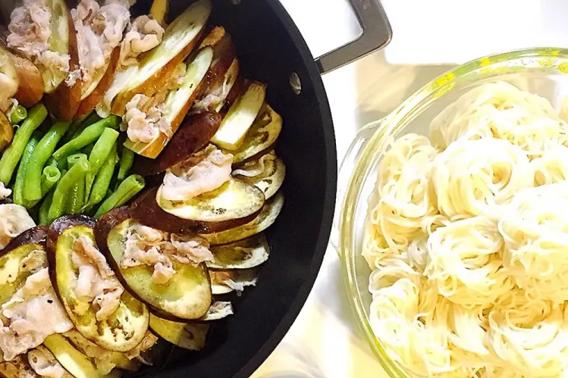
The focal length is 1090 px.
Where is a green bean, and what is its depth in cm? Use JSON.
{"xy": [41, 162], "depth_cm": 59.4}
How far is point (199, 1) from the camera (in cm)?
60.3
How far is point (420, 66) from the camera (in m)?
0.643
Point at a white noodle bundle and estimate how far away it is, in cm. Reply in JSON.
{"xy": [500, 118], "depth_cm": 58.2}
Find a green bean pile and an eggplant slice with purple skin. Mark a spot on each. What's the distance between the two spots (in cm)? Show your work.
Green bean pile: at (67, 166), depth ≈ 59.5 cm
Eggplant slice with purple skin: at (167, 220), depth ≈ 58.0 cm
Offset in the image plane ≈ 6.3 cm
Depth offset = 59.5 − 58.0 = 1.5 cm
Distance = √(offset in the image plane² + depth offset²) = √(6.3² + 1.5²) = 6.5 cm
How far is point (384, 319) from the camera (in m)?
0.590
